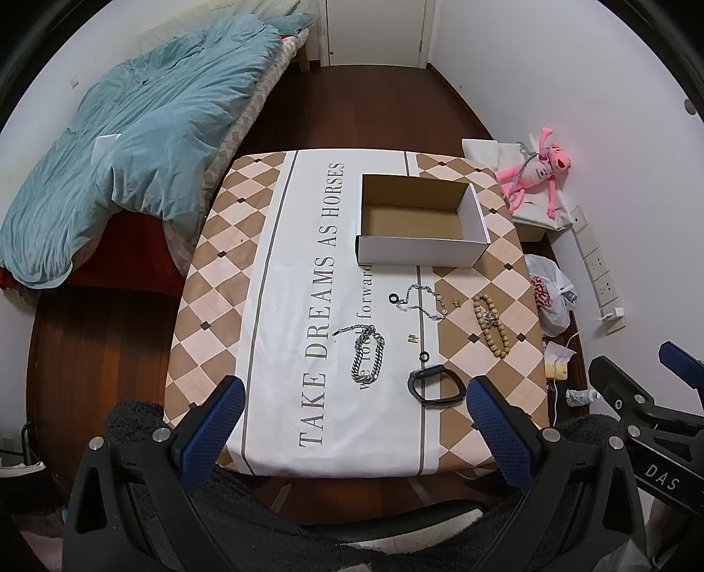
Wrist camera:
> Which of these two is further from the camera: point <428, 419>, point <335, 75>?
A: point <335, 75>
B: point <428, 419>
A
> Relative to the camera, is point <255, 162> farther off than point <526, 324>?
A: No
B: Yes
B
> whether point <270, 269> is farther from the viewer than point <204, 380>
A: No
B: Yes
B
